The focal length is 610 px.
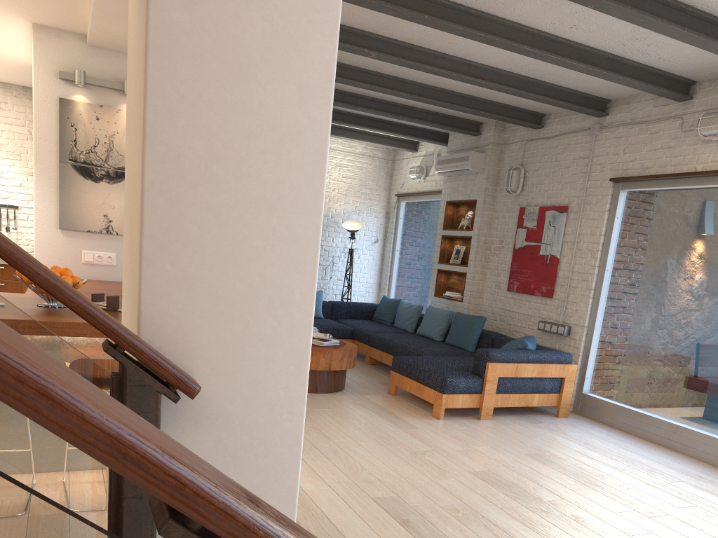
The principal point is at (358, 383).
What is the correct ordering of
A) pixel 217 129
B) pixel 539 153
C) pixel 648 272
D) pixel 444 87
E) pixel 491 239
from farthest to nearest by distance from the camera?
pixel 491 239, pixel 539 153, pixel 444 87, pixel 648 272, pixel 217 129

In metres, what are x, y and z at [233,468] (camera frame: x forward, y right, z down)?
(1.65, -0.34, 0.23)

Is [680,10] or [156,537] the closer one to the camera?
[156,537]

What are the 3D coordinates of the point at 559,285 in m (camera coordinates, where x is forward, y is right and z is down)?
(6.42, 2.11, -1.02)

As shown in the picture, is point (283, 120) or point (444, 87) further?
point (444, 87)

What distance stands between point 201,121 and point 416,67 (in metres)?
4.18

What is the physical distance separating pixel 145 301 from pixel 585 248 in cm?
554

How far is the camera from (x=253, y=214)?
1508 millimetres

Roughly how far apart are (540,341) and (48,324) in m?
5.13

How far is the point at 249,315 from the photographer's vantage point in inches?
61.6

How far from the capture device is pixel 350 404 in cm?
566

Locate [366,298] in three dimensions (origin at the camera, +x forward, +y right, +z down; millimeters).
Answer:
(10022, 121, -1380)

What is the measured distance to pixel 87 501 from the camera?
1445 millimetres

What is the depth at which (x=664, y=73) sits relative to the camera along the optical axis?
487 cm

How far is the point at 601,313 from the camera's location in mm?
6039

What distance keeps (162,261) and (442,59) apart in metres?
4.49

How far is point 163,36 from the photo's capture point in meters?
1.34

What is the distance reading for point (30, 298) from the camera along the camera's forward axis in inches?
143

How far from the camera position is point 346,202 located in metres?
9.49

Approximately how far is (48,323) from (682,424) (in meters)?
4.90

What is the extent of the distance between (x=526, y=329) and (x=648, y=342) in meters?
1.55

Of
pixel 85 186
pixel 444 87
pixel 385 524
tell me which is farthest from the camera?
pixel 444 87

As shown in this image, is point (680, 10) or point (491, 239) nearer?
point (680, 10)
